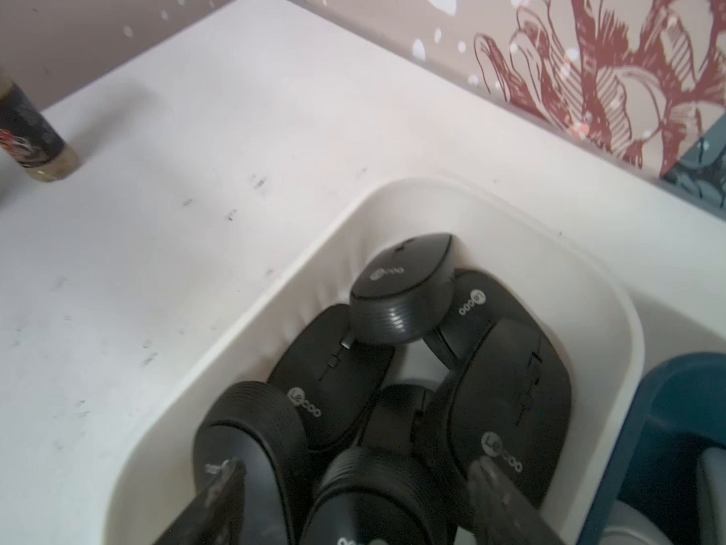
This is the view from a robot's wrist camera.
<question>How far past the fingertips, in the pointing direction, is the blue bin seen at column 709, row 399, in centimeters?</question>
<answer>6.5 cm</answer>
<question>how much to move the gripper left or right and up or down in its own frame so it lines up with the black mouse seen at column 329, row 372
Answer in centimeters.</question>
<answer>1.7 cm to the left; 3.3 cm down</answer>
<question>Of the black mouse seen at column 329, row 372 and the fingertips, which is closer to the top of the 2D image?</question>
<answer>the black mouse seen at column 329, row 372</answer>
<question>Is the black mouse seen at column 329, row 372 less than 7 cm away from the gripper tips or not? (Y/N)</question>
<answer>N</answer>
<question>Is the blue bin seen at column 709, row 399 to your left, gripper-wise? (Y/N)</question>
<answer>N</answer>
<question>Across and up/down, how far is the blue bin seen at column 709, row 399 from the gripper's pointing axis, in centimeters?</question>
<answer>17.8 cm to the right; 3.3 cm down</answer>
